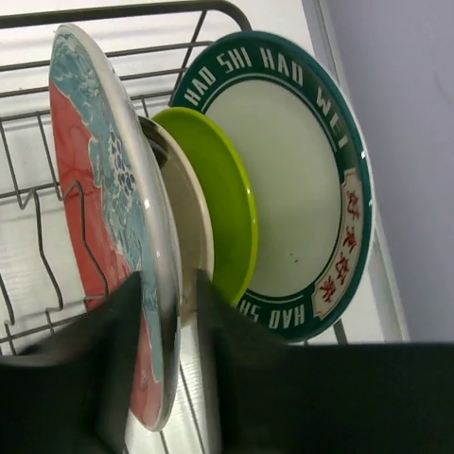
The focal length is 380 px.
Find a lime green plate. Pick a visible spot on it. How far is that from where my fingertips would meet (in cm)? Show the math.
Where the fingertips would meet: at (168, 278), depth ≈ 14.9 cm
Lime green plate: at (212, 155), depth ≈ 23.2 cm
Forward = object depth − fingertip depth = 23.2 − 14.9 = 8.3 cm
Right of the fingertips ≈ 2.4 cm
Down from the fingertips ≈ -6.5 cm
Distance = √(forward² + right² + down²) = √(8.3² + 2.4² + (-6.5)²) = 10.8 cm
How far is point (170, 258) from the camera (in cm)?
12.2
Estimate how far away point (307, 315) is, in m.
0.218
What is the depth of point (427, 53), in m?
0.354
